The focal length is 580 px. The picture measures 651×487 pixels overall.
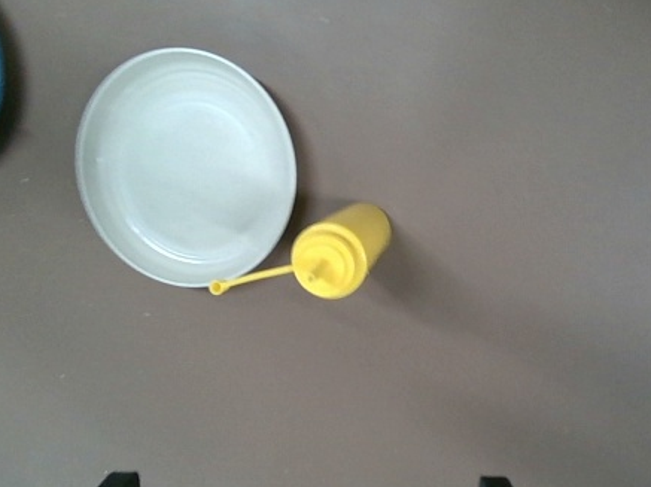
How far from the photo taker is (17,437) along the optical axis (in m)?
0.622

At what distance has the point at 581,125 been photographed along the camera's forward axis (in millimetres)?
436

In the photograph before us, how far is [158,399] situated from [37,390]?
13.9 centimetres

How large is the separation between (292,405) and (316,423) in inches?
1.10

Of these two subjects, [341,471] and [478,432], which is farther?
[341,471]

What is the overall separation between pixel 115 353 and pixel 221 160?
226mm

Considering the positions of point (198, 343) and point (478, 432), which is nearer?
point (478, 432)

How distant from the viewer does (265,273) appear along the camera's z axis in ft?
1.655

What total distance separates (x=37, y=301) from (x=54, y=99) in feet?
0.653

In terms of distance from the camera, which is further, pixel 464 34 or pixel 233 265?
pixel 233 265

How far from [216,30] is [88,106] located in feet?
0.418

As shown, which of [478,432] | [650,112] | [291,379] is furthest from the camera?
[291,379]

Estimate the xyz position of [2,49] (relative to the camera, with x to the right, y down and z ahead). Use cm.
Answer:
(-29.6, -17.7, 55.2)

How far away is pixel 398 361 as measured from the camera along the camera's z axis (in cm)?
50.1

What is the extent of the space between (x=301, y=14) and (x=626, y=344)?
37.5cm

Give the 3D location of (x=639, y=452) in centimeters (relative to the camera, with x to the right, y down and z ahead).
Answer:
(26.4, 17.5, 46.0)

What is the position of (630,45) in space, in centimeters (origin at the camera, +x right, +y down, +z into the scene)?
(22.4, -14.5, 42.0)

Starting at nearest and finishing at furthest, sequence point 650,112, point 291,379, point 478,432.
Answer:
point 650,112 → point 478,432 → point 291,379

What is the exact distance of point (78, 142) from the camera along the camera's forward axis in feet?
1.796

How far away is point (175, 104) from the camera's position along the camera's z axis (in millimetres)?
509

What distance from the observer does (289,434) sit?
54.0 cm

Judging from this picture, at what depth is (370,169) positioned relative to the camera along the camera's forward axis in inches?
18.95

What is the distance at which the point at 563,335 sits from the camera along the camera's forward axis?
1.511 feet
